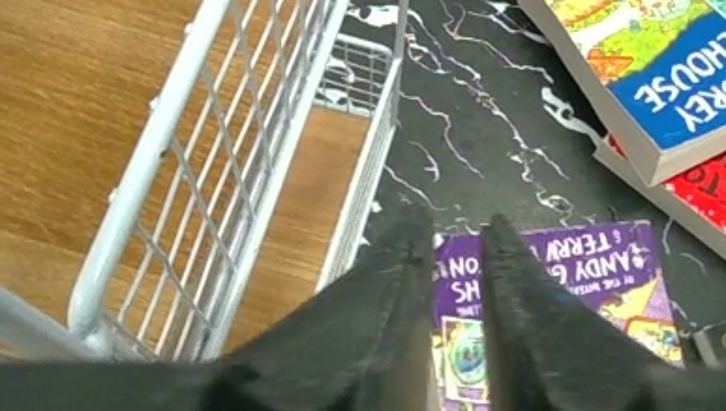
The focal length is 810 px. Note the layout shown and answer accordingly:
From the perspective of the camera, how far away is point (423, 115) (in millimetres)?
463

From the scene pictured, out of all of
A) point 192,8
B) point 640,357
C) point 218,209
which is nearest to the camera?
point 640,357

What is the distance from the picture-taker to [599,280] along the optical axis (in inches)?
15.97

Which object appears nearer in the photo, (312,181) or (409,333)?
(409,333)

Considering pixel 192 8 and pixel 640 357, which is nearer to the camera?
pixel 640 357

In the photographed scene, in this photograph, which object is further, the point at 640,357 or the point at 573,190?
the point at 573,190

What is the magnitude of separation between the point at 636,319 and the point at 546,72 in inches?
6.21

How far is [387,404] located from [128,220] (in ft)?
0.15

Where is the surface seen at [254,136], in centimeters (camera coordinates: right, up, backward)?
(-2.2, 1.5, -17.7)

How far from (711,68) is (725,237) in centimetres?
9.1

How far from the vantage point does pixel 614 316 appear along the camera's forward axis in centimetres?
40.0

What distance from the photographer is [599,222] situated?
44.0 cm

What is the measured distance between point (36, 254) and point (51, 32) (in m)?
0.05

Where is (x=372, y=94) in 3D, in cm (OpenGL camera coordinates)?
(0.7, 6.2, -45.6)

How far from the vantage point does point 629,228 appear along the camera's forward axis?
41.6 cm

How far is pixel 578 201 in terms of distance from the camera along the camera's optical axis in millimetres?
444

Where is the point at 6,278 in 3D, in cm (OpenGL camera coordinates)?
(-7.0, -1.4, -17.4)

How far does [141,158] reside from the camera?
0.11 meters

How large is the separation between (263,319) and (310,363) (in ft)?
1.10

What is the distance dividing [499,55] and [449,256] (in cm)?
14.2

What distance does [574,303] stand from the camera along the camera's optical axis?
10.0 cm

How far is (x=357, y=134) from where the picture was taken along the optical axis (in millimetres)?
447

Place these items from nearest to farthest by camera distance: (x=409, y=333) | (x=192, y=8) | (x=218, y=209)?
(x=409, y=333), (x=218, y=209), (x=192, y=8)
